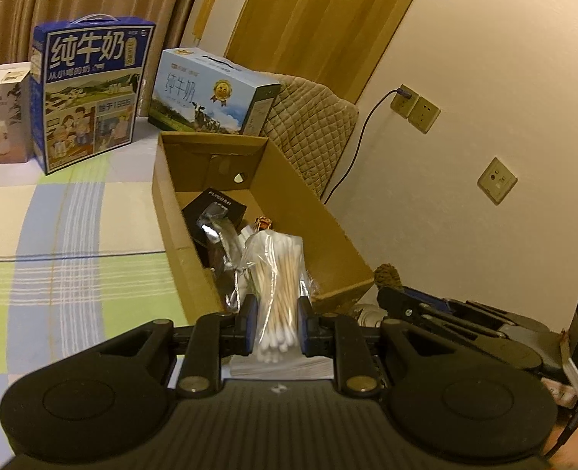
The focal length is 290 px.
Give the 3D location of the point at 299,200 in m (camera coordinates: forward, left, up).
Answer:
(0.477, -0.018, 0.058)

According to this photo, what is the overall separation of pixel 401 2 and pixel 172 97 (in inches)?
31.44

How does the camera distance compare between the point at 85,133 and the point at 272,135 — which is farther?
the point at 272,135

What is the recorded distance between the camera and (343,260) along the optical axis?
16.03 inches

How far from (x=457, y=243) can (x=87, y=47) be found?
0.945m

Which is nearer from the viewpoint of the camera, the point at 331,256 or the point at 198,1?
the point at 331,256

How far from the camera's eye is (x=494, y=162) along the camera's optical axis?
0.573 metres

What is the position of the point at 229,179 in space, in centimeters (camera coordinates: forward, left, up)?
(55.9, 12.0, 11.2)

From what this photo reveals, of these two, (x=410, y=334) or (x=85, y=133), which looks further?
(x=85, y=133)

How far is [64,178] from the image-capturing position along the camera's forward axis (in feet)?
1.363

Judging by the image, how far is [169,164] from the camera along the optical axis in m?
0.462

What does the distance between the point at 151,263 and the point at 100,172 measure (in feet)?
0.800

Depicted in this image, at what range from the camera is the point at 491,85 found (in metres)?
0.538

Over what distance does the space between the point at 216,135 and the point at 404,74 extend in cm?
67.8

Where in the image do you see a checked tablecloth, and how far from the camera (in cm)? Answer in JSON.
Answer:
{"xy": [76, 239], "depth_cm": 35.5}

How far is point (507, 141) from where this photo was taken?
536mm

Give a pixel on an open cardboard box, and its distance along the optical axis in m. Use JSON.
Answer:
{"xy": [336, 235], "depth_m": 0.414}

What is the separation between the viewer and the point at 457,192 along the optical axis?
0.678 meters

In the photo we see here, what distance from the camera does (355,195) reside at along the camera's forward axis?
99.8 cm
